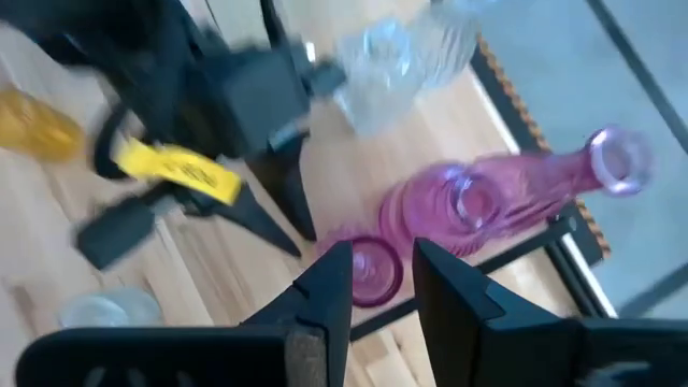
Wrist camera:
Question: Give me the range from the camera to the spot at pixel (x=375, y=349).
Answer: Estimated at 41.7 centimeters.

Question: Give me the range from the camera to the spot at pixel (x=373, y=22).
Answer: Estimated at 32.1 centimeters.

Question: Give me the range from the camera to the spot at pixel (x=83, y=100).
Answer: Estimated at 42.9 centimeters.

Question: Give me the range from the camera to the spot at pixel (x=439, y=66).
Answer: Estimated at 26.3 centimeters.

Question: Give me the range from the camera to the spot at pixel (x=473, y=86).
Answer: Estimated at 32.0 centimeters.

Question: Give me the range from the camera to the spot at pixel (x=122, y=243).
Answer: Estimated at 16.0 centimeters.

